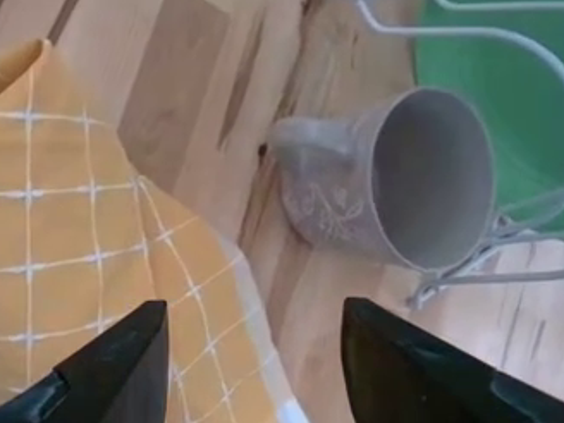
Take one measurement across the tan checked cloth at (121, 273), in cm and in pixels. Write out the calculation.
Real span ~ 13.5 cm
Endpoints: (2, 393), (187, 208)
Span in the image = sqrt((187 - 2)**2 + (393 - 208)**2) = 262 px
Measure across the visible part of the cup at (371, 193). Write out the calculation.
Real span ~ 12.5 cm
Endpoints: (286, 213), (494, 165)
Span in the image = sqrt((494 - 286)**2 + (213 - 165)**2) = 213 px
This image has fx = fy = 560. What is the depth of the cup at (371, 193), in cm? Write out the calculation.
Depth = focal length * real span / span in the image = 560 * 12.5 / 213 = 32.9 cm
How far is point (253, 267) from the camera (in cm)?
36.6
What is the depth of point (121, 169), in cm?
27.0
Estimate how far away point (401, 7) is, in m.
0.423
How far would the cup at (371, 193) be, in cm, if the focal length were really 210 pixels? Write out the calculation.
Depth = focal length * real span / span in the image = 210 * 12.5 / 213 = 12.3 cm
